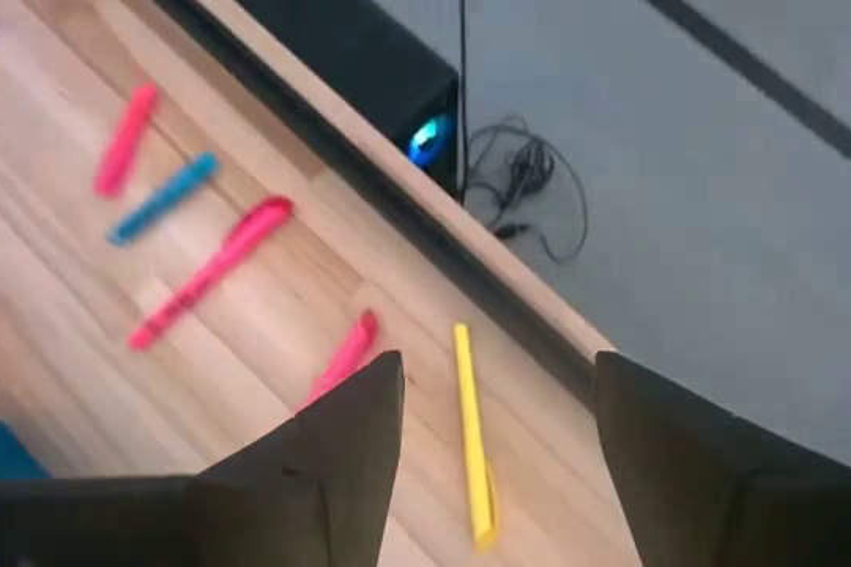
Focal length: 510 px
If a scanner swept across the photo starting from its left edge, which would it reach first, the pink marker at (120, 151) or the yellow marker at (478, 470)?
Answer: the pink marker
To separate the light blue marker at (194, 174) from the yellow marker at (478, 470) by inserting the gripper between them, on which side of the yellow marker at (478, 470) does it enter in the image, left or right?
Answer: left
If paint floods the photo upward from the bottom, does the light blue marker at (194, 174) stay clear of it longer than the yellow marker at (478, 470)?
Answer: yes
Which side, right or left, should the arm veer to deliberately nudge the light blue marker at (194, 174)?
Answer: left
After exchanging the two side halves of this picture, would the right half contain the pink marker at (120, 151)?
Answer: yes
